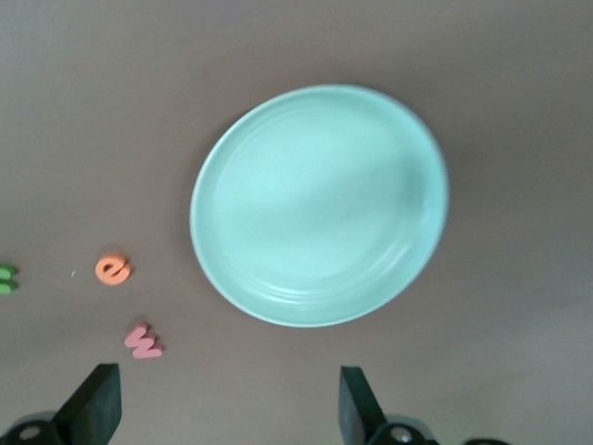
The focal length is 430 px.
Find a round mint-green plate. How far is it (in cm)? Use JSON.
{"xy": [321, 192], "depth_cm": 34.4}
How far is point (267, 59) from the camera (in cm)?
30.3
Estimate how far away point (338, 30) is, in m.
0.300
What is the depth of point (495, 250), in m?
0.385
